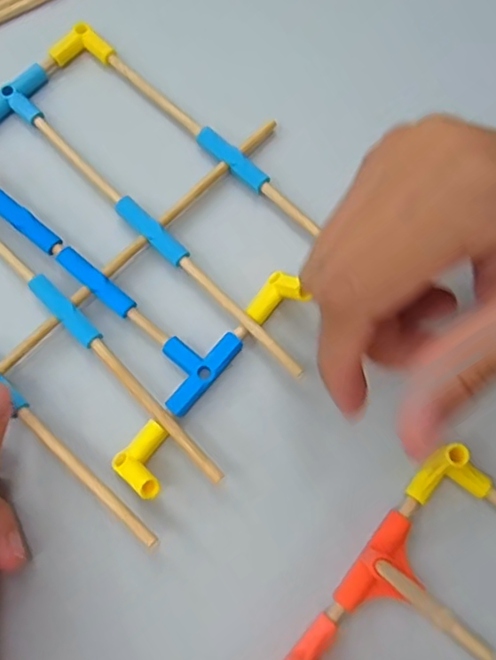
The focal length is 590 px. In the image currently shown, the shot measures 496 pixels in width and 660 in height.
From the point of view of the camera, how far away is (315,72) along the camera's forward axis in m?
0.32

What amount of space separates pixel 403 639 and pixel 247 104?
0.27 meters

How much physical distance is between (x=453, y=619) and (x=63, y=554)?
155 mm

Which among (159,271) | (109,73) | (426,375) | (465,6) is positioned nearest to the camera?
(426,375)

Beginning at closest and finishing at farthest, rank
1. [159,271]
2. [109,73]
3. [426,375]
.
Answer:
[426,375]
[159,271]
[109,73]

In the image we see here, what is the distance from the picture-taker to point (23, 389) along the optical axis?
25.4 cm

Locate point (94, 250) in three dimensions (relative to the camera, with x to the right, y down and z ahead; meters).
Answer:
(-0.071, -0.037, 0.270)

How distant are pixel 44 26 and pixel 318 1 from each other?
0.483 feet

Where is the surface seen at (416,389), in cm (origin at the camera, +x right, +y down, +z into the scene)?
(4.5, 1.6, 15.7)

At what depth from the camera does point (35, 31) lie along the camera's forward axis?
0.992 feet

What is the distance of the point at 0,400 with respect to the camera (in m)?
0.22

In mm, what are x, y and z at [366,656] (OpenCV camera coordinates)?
(45, 125, 229)

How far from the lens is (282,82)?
12.62 inches

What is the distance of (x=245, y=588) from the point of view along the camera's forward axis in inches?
9.26

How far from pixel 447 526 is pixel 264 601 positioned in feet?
0.26

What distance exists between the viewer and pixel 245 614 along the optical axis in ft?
0.76

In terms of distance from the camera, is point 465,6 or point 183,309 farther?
point 465,6

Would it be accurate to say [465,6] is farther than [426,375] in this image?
Yes

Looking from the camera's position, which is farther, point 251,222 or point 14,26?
point 14,26

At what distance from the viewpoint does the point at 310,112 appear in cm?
32.4

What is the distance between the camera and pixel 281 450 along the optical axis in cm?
25.0

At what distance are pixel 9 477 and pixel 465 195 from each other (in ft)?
0.68

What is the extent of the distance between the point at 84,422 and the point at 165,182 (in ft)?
0.39
